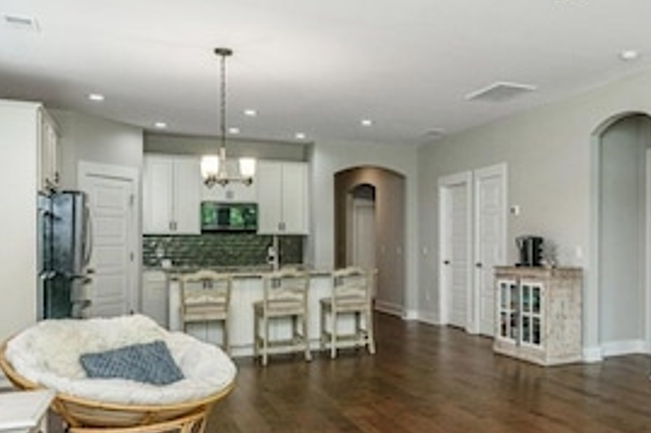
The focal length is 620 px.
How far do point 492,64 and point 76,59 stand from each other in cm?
337

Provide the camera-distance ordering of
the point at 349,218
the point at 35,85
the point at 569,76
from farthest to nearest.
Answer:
1. the point at 349,218
2. the point at 35,85
3. the point at 569,76

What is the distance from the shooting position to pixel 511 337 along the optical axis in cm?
638

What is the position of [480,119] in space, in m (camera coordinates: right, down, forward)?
(1.92, -1.18, 7.52)

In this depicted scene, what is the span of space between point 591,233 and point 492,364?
5.43ft

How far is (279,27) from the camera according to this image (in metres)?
4.71

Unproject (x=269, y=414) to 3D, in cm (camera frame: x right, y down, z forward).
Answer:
(-35, 141, 455)

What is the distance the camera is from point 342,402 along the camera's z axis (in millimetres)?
4769

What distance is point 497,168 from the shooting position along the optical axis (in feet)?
24.4

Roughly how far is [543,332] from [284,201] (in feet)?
16.1

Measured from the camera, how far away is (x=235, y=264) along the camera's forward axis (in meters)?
9.89

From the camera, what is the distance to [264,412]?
463 cm

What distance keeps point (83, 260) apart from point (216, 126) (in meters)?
2.66

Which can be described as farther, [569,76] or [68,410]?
[569,76]

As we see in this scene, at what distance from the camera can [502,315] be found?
6.61 m

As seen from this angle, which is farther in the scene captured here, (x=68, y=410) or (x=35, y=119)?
(x=35, y=119)

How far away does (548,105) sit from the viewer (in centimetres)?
653

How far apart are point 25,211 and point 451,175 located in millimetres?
4901

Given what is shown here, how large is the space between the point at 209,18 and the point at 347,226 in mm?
7924

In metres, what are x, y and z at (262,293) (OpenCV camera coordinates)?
(-0.58, 0.83, 6.89)

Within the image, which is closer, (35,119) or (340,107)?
(35,119)

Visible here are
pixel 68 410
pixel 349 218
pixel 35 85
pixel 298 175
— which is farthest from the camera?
pixel 349 218

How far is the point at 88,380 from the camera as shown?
3334mm
